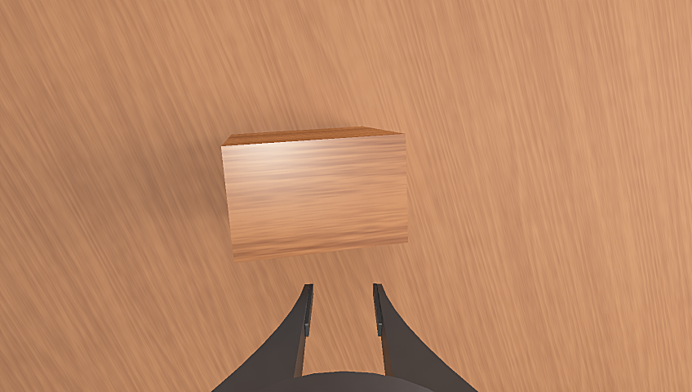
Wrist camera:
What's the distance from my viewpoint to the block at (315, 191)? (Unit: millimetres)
151 millimetres.

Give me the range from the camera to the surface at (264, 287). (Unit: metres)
0.222 metres.

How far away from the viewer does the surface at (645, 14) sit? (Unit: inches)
9.3 inches.

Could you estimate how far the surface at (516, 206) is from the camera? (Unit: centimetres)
24.2 centimetres.

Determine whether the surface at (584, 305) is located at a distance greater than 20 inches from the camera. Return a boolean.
False

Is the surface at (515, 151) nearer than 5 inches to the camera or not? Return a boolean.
False

